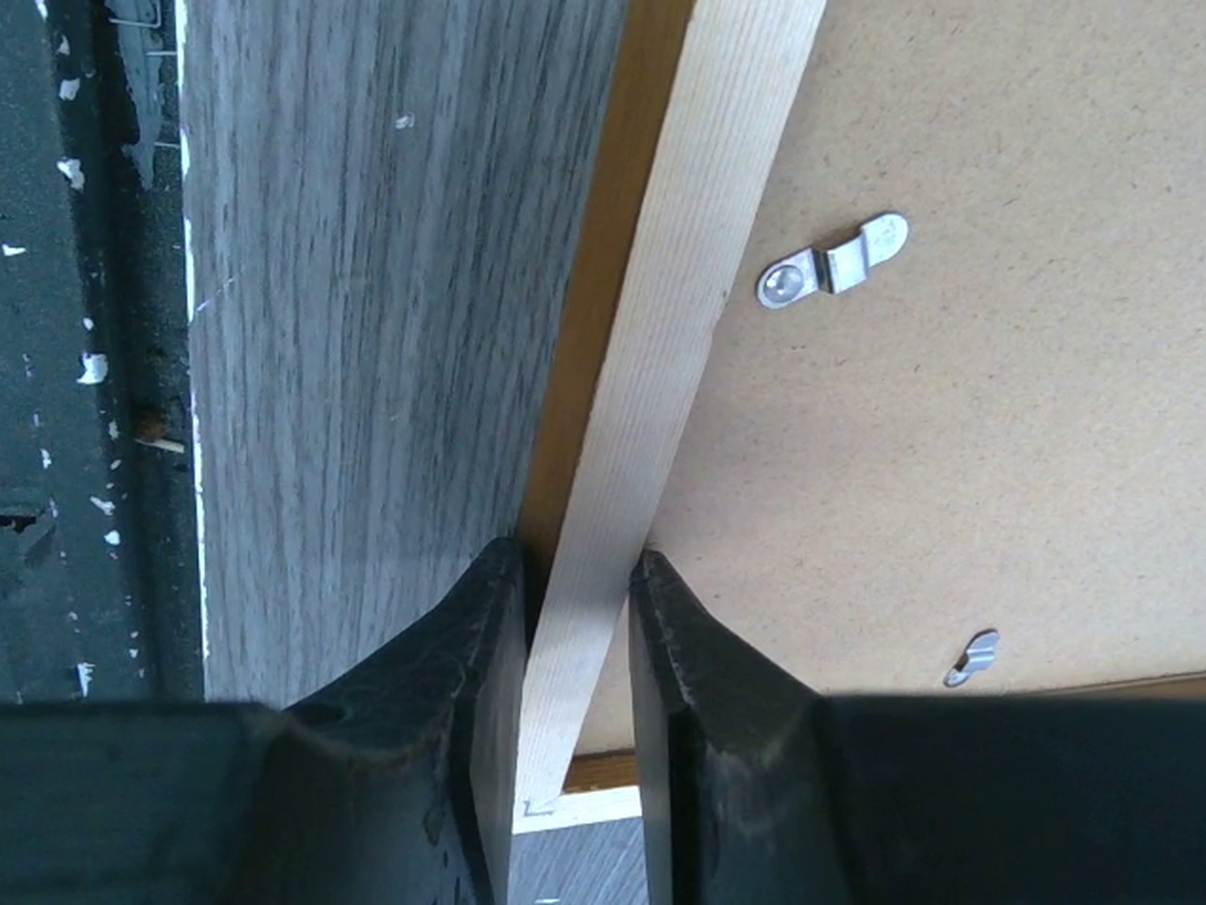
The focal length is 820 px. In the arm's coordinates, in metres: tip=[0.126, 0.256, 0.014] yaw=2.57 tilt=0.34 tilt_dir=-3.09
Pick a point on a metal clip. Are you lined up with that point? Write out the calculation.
Metal clip: pixel (818, 269)
Spot straight below the gripper: (577, 563)
Gap right in the picture ≈ 0.038 m
Gap up in the picture ≈ 0.054 m
Picture right, in the arm's axes = (cos(yaw), sin(yaw)) = (cos(2.57), sin(2.57)) = (-0.841, 0.541)
Picture up, in the arm's axes = (-sin(yaw), cos(yaw)) = (-0.541, -0.841)
Move = gap right × picture right + gap up × picture up = 0.038 × (-0.841, 0.541) + 0.054 × (-0.541, -0.841) = (-0.061, -0.025) m
New position = tip + move = (0.126, 0.256) + (-0.061, -0.025) = (0.065, 0.231) m
Length of the move = √((-0.061)² + (-0.025)²) = 0.066 m
Lined up (within 0.02 m)? 0.066 ≥ 0.02, so no
